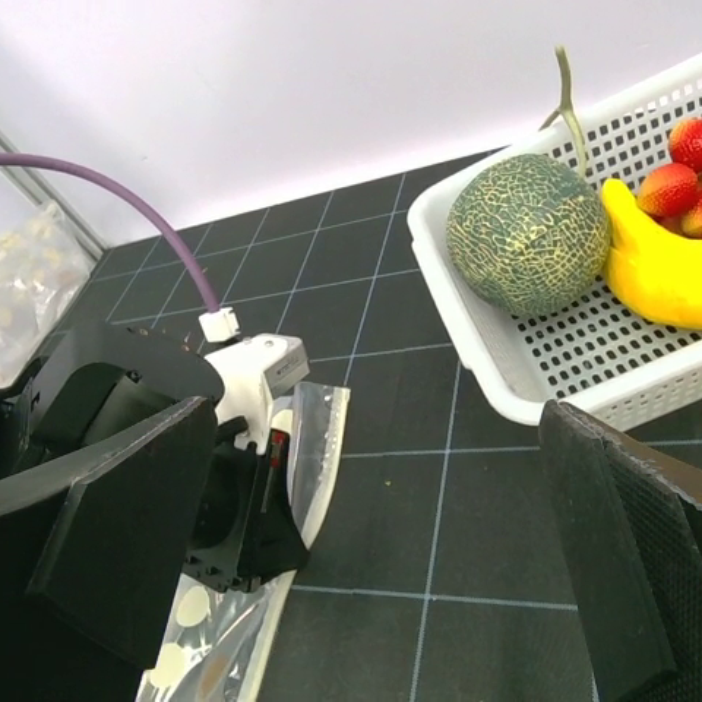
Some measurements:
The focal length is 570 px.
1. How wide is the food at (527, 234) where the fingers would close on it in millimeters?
114 mm
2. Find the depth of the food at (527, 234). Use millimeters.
380 mm
